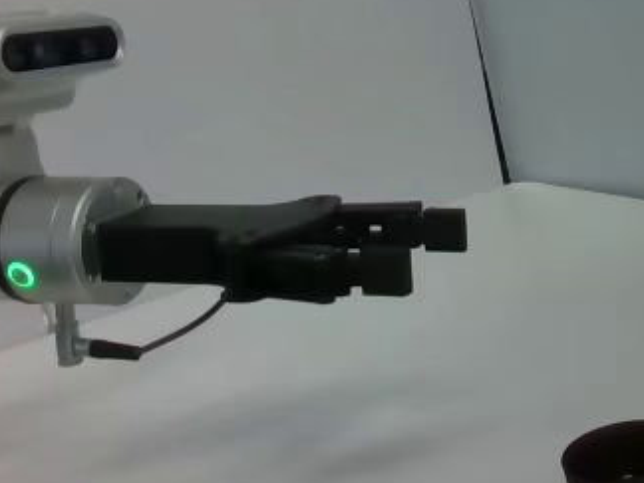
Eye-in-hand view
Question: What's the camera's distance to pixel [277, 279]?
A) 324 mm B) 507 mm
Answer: B)

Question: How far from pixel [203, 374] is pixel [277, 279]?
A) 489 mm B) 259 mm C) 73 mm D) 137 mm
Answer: B)

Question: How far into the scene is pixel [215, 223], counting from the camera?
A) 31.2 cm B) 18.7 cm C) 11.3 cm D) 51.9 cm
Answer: D)

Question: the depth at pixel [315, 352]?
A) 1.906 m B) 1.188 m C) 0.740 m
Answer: C)

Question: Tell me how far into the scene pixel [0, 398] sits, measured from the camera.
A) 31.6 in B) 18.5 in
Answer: A)

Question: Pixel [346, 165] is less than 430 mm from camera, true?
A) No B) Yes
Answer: A)

